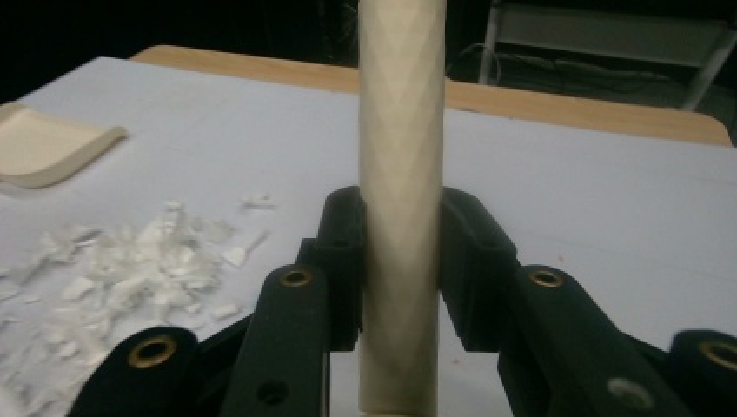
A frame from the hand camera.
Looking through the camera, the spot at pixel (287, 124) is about 400 millimetres away.
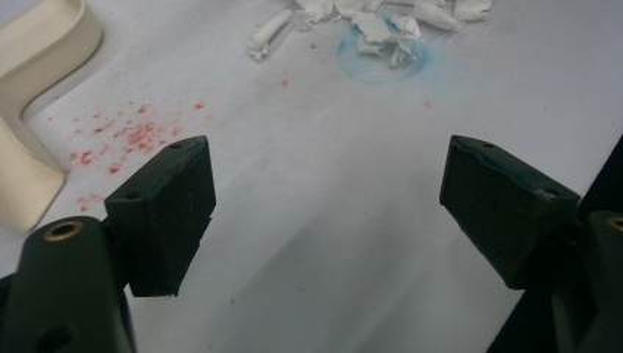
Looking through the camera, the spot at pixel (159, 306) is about 117 millimetres away.
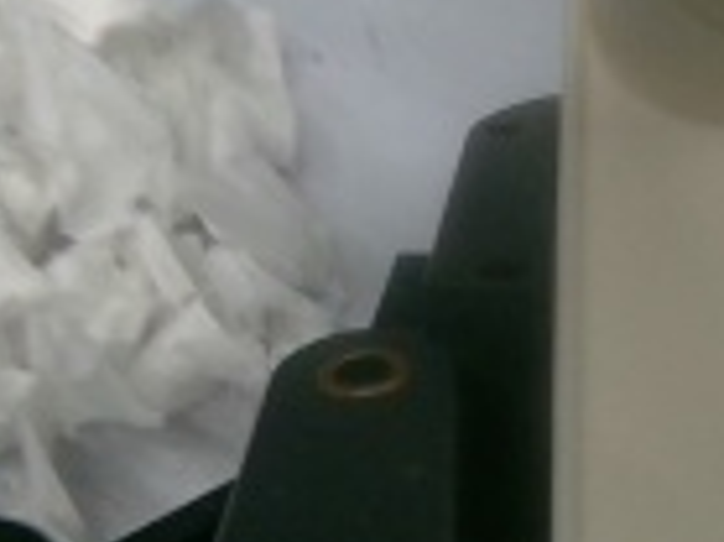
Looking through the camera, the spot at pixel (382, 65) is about 221 millimetres away.
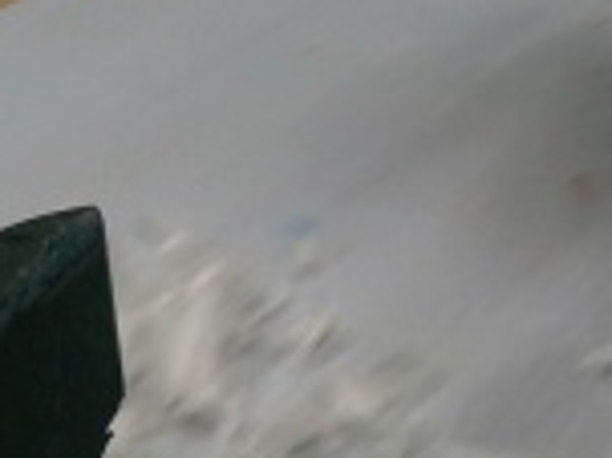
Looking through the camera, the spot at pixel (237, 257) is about 306 millimetres away.
